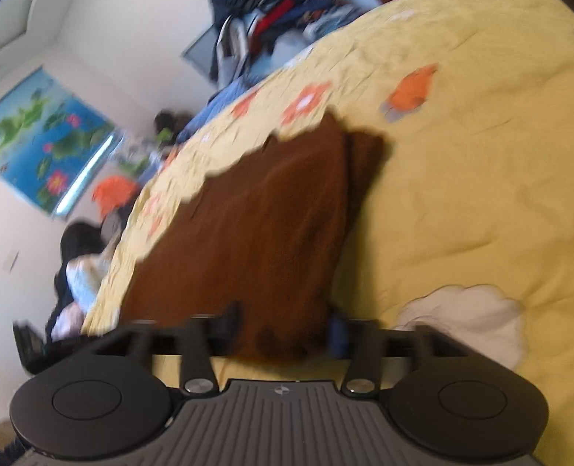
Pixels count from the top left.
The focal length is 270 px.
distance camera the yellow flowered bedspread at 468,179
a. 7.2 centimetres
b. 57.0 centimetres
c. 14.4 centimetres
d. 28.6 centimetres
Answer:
c. 14.4 centimetres
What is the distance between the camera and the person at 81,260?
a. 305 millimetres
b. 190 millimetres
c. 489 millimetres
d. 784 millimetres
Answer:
d. 784 millimetres
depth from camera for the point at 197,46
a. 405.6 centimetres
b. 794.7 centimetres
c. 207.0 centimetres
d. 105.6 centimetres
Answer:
c. 207.0 centimetres
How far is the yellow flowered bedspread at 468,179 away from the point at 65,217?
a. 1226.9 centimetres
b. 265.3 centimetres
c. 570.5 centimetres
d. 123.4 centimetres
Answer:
b. 265.3 centimetres
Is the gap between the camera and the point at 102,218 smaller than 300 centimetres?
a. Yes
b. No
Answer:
a. Yes
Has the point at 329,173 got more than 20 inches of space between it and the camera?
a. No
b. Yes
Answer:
a. No
